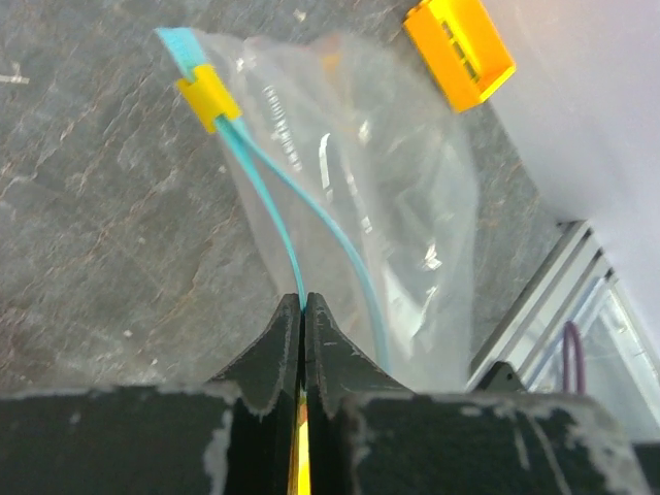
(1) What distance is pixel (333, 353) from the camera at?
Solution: I'd estimate 9.4 centimetres.
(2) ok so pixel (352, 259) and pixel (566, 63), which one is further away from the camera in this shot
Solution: Pixel (566, 63) is farther.
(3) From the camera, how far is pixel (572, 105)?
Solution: It's 45.4 centimetres away.
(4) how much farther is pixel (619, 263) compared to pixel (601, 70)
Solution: By about 11.7 centimetres.
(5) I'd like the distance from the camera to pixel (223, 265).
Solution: Pixel (223, 265) sits about 30.0 centimetres away.
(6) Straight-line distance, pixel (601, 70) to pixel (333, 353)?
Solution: They're about 44.9 centimetres apart.
